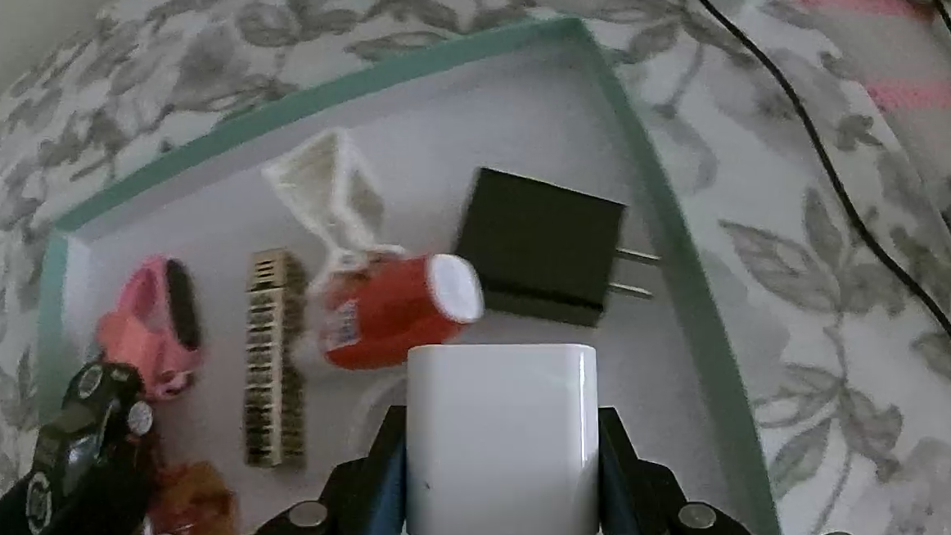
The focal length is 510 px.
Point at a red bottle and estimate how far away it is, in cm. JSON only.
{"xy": [398, 313], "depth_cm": 13.8}
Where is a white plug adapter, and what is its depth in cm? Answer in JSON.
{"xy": [502, 440], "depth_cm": 9.9}
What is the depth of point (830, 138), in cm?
18.7
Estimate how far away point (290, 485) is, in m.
0.169
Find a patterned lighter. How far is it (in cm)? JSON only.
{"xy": [272, 358], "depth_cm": 16.4}
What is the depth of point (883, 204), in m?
0.175
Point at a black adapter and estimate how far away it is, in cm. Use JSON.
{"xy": [541, 247], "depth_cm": 15.7}
